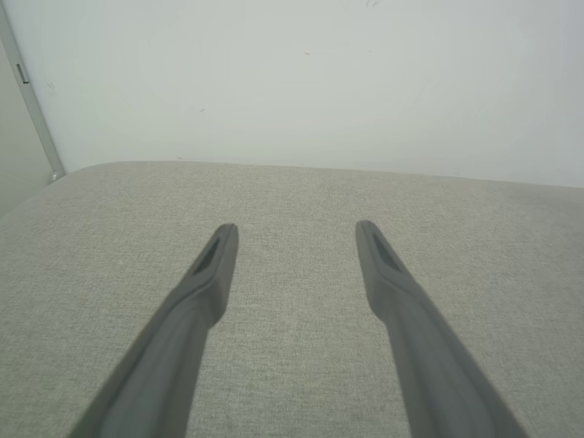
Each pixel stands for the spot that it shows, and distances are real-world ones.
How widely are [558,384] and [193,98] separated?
682 millimetres

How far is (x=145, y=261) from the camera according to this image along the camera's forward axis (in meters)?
0.29

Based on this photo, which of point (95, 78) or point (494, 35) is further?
point (95, 78)

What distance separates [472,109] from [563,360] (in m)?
0.53

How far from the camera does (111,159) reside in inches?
27.70

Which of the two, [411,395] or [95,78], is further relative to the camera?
[95,78]

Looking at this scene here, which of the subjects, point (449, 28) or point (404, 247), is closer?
point (404, 247)

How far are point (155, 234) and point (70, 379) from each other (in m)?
0.15

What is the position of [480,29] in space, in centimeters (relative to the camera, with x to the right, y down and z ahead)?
(35.0, -35.3, 51.0)

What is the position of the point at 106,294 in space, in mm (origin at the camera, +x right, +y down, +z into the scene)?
(-155, 63, 258)

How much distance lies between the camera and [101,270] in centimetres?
28.2

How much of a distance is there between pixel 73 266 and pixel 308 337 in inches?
8.96

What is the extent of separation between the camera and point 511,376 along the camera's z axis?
207 millimetres

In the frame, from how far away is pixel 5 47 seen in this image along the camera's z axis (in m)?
0.54

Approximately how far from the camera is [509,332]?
9.21 inches

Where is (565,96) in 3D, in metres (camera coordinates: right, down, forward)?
(0.573, -0.257, 0.563)

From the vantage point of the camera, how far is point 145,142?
2.219ft

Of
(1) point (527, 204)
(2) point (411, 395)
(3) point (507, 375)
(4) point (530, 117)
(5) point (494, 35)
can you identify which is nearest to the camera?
(2) point (411, 395)

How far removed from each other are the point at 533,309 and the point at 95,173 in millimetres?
581

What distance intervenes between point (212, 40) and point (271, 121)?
0.18m

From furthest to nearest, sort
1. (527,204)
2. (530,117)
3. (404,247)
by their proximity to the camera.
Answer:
(530,117)
(527,204)
(404,247)

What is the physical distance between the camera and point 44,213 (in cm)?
36.7

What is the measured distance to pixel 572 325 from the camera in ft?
0.78
